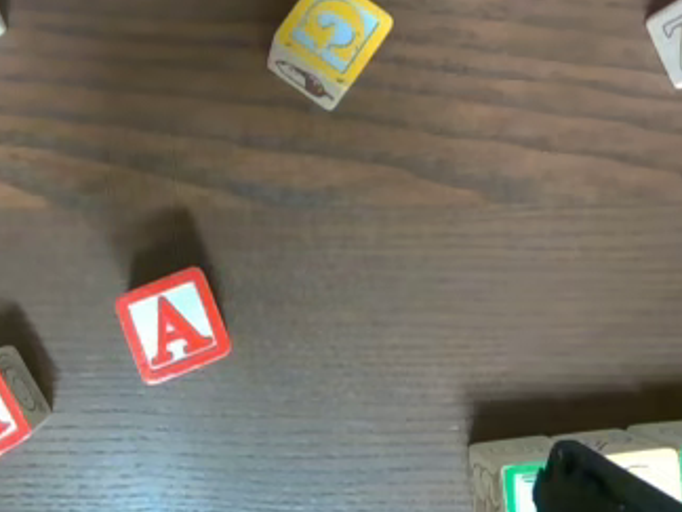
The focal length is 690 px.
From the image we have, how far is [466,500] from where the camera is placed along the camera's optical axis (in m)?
0.26

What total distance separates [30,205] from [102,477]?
101mm

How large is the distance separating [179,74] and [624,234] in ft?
0.59

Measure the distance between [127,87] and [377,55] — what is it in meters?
0.10

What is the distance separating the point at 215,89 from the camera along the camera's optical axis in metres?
0.25

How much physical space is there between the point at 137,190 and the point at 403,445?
0.442 feet

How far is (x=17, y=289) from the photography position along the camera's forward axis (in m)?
0.23

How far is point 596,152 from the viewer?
10.87 inches

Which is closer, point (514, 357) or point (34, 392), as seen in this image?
point (34, 392)

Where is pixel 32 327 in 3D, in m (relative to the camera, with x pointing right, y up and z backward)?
(-0.111, -0.026, -0.234)

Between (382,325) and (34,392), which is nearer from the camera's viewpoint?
(34,392)

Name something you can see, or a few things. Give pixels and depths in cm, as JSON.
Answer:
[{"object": "block", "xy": [171, 323], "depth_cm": 21.4}]

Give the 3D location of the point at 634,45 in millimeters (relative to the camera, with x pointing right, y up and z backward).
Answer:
(112, 82, -281)

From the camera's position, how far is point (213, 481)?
0.24 meters

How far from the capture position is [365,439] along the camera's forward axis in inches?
10.04

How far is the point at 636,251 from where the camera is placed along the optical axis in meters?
0.28

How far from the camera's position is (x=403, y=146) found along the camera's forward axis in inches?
10.33
